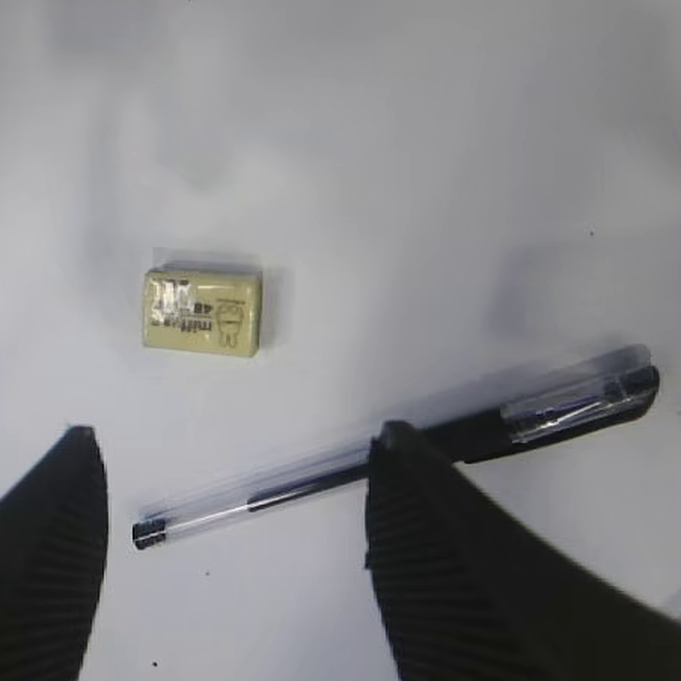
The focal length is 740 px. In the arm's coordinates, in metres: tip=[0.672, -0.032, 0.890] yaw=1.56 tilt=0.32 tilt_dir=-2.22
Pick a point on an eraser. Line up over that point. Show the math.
Eraser: pixel (205, 308)
Spot straight below the gripper: (312, 301)
Gap right in the image ≈ -0.028 m
Gap up in the image ≈ 0.001 m
Image right, in the arm's axes = (cos(yaw), sin(yaw)) = (cos(1.56), sin(1.56)) = (0.011, 1.000)
Image up, in the arm's axes = (-sin(yaw), cos(yaw)) = (-1.000, 0.011)
Move = gap right × image right + gap up × image up = -0.028 × (0.011, 1.000) + 0.001 × (-1.000, 0.011) = (-0.001, -0.028) m
New position = tip + move = (0.672, -0.032) + (-0.001, -0.028) = (0.671, -0.060) m
Distance to move = √((-0.001)² + (-0.028)²) = 0.028 m
Lined up before moving (within 0.02 m)? 0.028 ≥ 0.02, so no
